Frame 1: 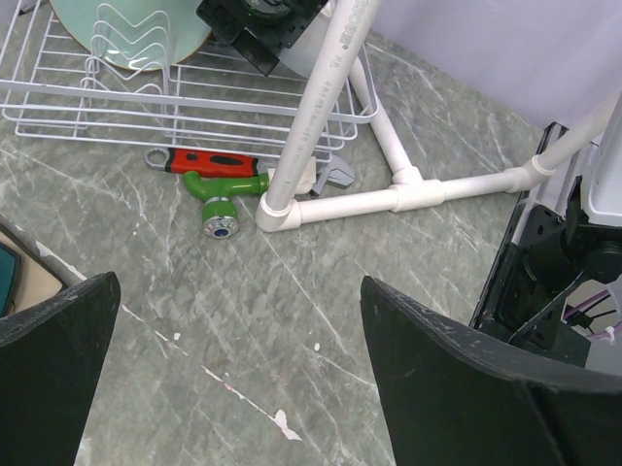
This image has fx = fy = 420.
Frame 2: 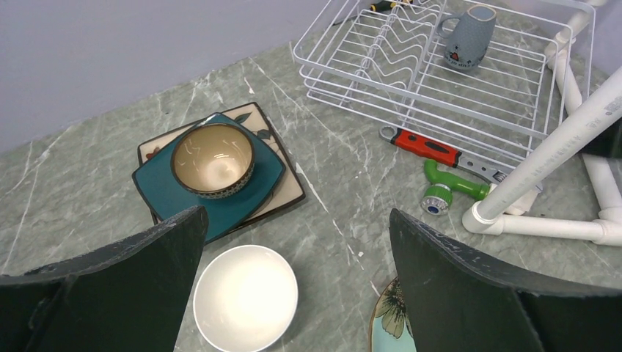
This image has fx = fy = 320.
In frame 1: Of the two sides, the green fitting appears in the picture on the left.
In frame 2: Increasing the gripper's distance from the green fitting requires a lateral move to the left.
